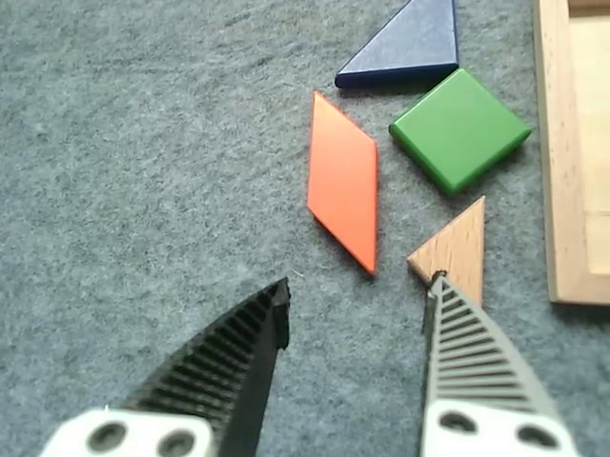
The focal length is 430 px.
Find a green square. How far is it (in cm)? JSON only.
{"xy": [459, 129], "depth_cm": 15.4}
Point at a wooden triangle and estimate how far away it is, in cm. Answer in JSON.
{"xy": [457, 251], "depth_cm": 14.6}
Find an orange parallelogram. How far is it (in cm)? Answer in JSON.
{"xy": [343, 182], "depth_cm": 15.8}
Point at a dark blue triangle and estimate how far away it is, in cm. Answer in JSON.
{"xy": [410, 43], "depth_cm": 16.6}
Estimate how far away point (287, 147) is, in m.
0.177
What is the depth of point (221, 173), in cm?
18.0
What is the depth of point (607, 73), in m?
0.155
